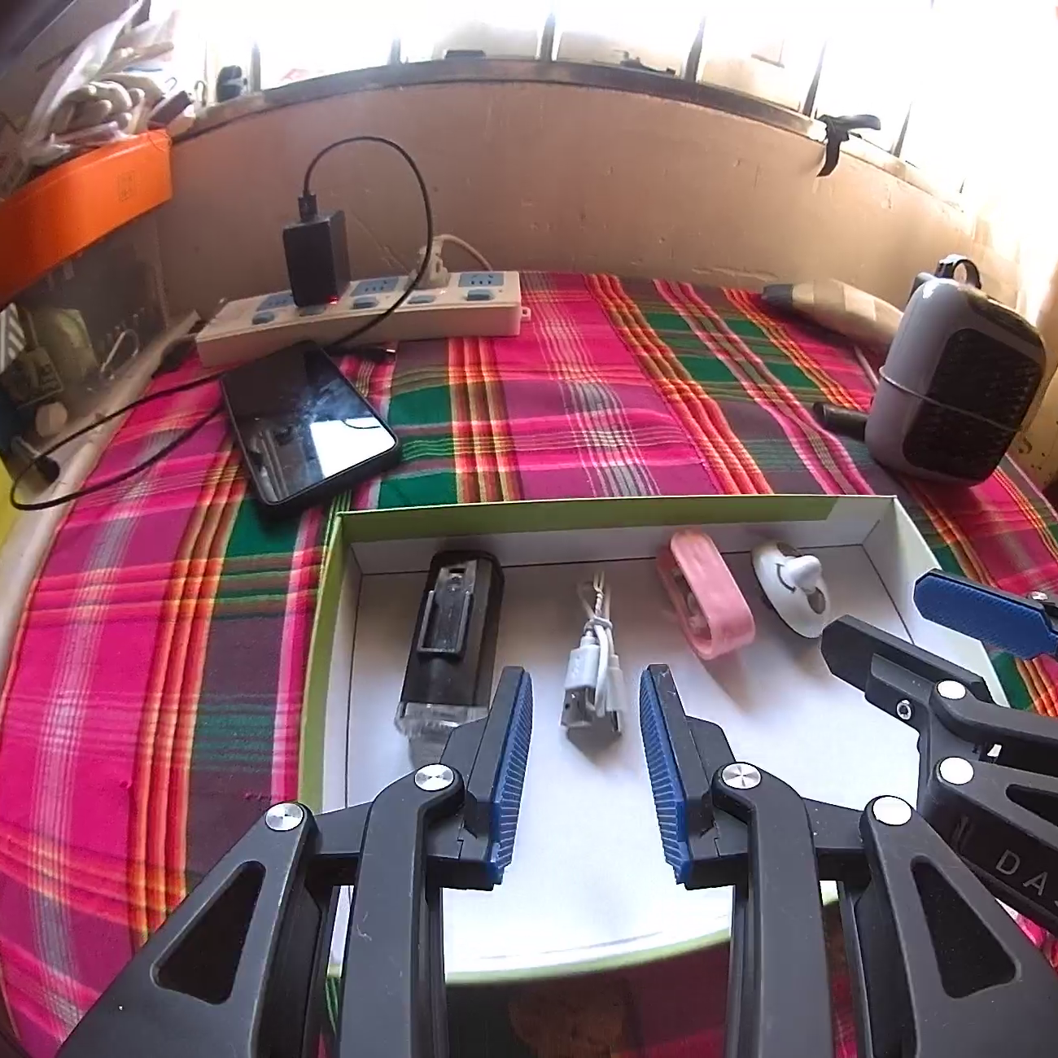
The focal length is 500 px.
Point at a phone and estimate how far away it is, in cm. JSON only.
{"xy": [310, 439], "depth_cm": 22.6}
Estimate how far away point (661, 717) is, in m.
0.10
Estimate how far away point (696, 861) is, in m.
0.07
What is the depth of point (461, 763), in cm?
8.4
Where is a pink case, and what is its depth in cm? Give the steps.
Position in the image: (717, 622)
Edges: (676, 531), (730, 651)
Size in pixels = sqrt((730 - 676)^2 + (651 - 531)^2) = 132 px
Actual size: about 4.8 cm
Depth = focal length * actual size / size in pixels = 500 * 4.8 / 132 = 18.2 cm
